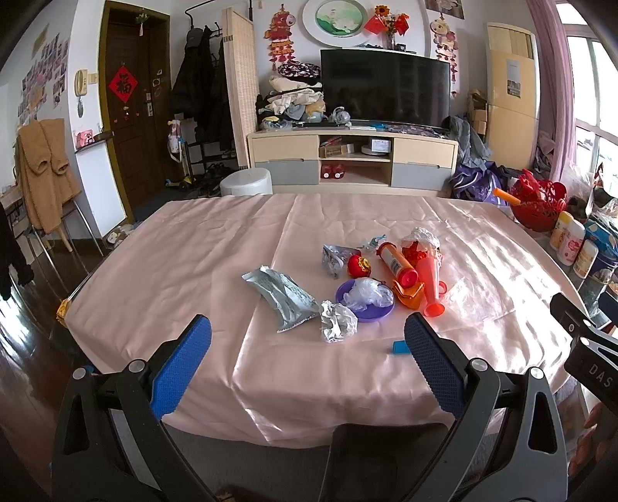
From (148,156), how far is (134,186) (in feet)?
1.20

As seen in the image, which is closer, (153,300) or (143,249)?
(153,300)

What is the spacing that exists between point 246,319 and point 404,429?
0.30m

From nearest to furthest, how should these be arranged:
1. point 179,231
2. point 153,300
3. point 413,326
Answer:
point 413,326
point 153,300
point 179,231

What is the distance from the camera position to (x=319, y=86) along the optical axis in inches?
60.38

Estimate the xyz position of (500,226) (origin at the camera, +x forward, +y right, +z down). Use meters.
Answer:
(0.455, 0.480, -0.055)

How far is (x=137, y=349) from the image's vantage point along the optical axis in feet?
0.78

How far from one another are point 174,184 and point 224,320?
2.34 metres

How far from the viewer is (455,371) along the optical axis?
61mm

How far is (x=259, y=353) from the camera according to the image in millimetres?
247

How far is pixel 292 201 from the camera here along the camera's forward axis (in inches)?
23.24

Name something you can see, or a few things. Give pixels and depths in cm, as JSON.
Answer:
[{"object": "silver foil wrapper", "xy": [284, 295], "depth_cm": 30.0}, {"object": "orange tube", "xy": [396, 262], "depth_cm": 32.0}, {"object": "TV cabinet", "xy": [352, 162], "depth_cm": 169.2}, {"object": "red ornament", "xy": [359, 265], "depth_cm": 33.6}, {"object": "crumpled foil ball", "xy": [338, 321], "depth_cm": 26.0}, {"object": "pink tablecloth", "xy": [216, 247], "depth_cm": 43.5}]

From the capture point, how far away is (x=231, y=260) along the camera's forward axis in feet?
1.30

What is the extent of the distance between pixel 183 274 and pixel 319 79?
5.935 ft

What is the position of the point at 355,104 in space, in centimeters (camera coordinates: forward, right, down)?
(160.5, 36.2, -114.1)

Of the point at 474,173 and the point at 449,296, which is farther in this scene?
the point at 474,173

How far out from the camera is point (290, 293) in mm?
302

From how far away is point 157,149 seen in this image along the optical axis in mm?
1936
